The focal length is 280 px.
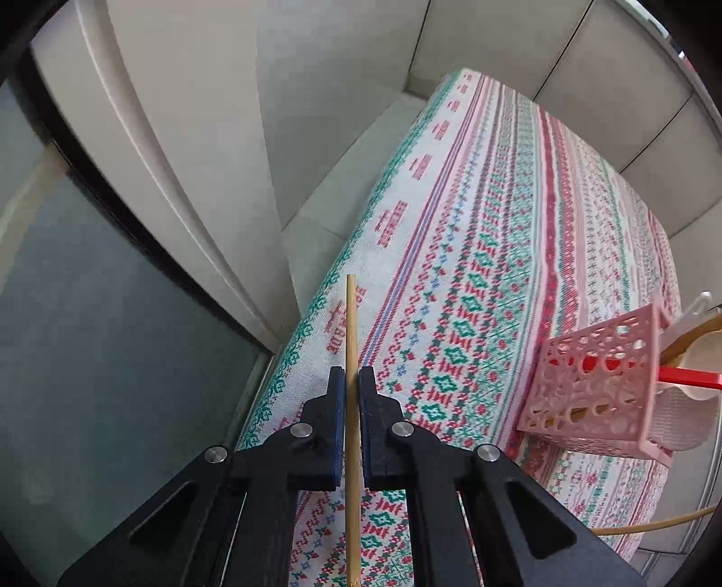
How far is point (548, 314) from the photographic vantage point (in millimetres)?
187

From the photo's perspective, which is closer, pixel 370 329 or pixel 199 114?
pixel 199 114

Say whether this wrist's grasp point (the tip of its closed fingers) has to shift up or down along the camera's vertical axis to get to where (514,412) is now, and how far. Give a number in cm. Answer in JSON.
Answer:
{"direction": "down", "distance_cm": 4.0}

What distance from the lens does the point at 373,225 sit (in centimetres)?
18.9

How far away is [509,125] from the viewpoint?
0.900 ft

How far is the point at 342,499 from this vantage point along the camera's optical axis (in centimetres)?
13.4

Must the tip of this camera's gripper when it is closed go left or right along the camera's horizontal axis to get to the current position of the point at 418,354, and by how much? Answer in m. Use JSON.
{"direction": "right", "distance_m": 0.041}

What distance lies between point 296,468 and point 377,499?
106 mm

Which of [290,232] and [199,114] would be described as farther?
[290,232]

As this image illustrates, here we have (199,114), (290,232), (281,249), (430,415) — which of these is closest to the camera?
(199,114)

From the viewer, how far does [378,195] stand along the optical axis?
200 mm

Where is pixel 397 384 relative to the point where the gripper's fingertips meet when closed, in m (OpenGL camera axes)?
(0.027, -0.012, -0.028)

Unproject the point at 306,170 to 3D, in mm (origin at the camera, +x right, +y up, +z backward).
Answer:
(-87, 254, -472)

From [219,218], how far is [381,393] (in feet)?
0.432

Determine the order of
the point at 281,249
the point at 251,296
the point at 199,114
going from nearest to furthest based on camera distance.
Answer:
1. the point at 199,114
2. the point at 251,296
3. the point at 281,249

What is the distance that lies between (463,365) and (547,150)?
1.123 feet

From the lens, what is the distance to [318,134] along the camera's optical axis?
430 millimetres

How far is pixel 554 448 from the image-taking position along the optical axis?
15.6 cm

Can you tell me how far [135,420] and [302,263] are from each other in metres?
0.436

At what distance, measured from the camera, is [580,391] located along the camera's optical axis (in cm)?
11.1

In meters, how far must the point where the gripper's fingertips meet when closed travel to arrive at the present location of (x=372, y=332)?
0.042

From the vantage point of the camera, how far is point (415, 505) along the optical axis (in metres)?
0.051

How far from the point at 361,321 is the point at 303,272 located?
0.384m

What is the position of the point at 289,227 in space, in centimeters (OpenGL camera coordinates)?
(-13.2, 16.1, -55.0)

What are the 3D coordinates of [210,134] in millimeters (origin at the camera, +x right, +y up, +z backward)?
(-58, 70, -87)

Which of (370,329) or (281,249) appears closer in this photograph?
(370,329)

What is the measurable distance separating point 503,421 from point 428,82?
992 millimetres
